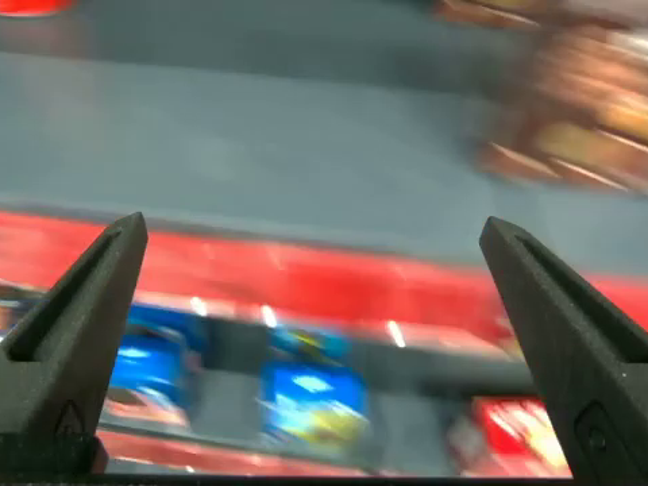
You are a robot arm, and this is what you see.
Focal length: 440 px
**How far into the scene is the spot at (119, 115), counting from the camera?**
250 millimetres

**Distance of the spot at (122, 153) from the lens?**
230 millimetres

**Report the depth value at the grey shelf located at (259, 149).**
240 millimetres

